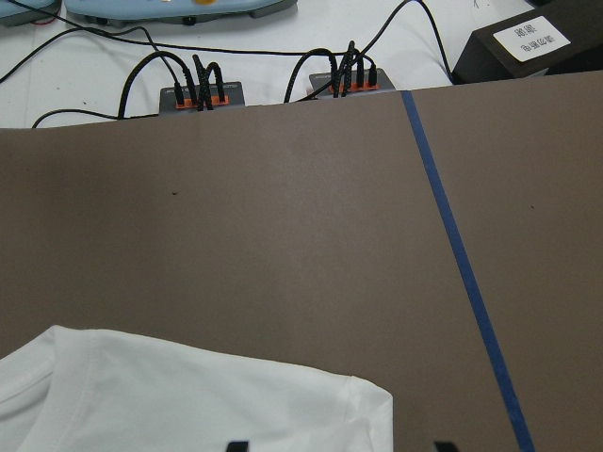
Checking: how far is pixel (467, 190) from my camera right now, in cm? Around 36.8 cm.
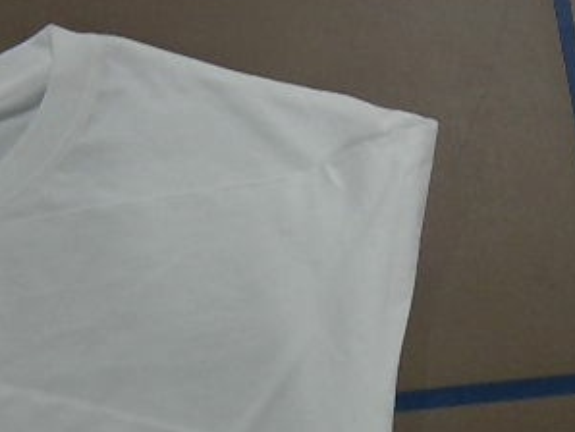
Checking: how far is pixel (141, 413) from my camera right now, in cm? Around 44.9 cm.
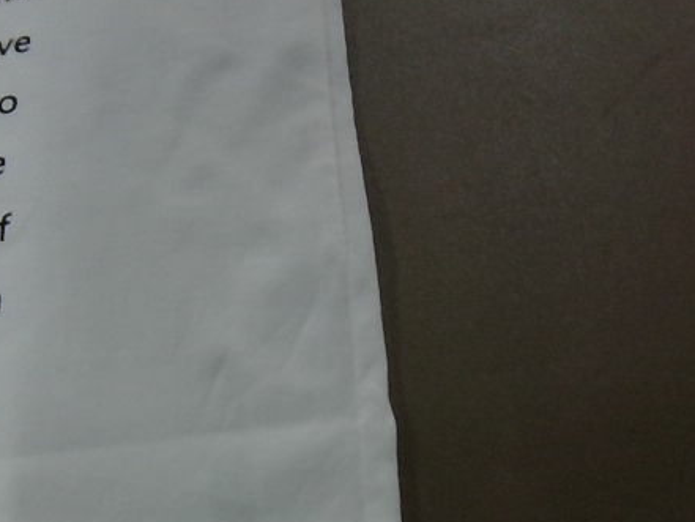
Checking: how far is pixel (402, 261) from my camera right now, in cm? Around 19.2 cm.
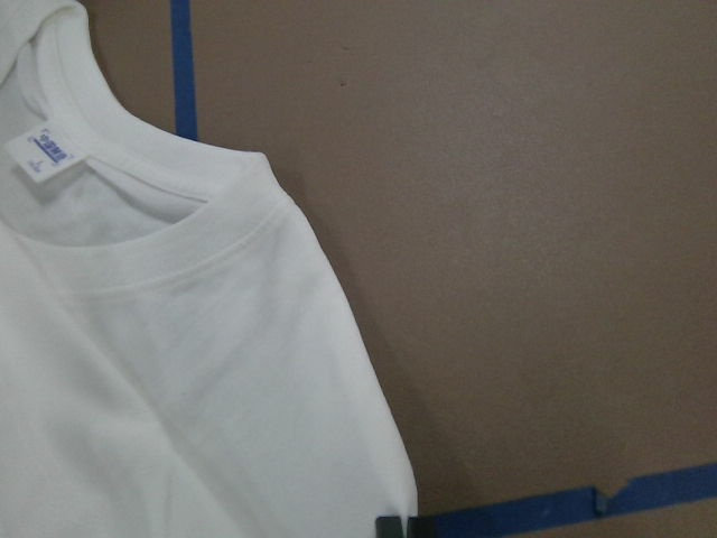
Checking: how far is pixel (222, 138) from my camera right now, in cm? Around 23.4 cm.
